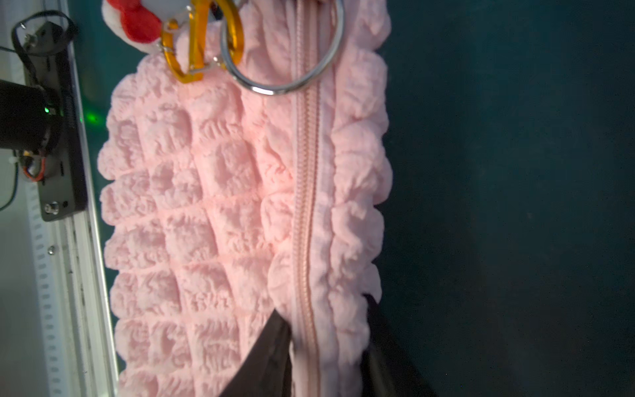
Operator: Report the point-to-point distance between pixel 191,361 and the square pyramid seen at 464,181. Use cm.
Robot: Square pyramid not visible.
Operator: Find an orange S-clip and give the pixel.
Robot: 199,44
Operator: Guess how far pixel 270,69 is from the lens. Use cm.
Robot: 7.7
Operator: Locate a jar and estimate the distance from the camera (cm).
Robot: Not found.
